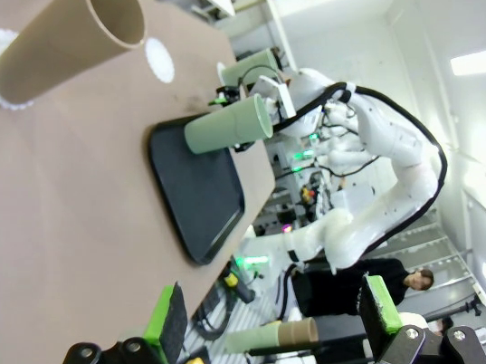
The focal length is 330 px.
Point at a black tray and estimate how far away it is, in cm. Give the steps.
Location: (199, 185)
Edge pixels: (175, 120), (223, 244)
Span in the image = √((223 − 175)² + (244 − 120)²) = 133 px
Actual span ≈ 26.3 cm
Depth = focal length × actual span / span in the image = 330 × 26.3 / 133 = 65.3 cm
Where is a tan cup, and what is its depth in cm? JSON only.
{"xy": [92, 23], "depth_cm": 21.0}
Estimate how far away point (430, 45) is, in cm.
352.7
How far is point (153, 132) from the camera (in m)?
0.514
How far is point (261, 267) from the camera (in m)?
1.078
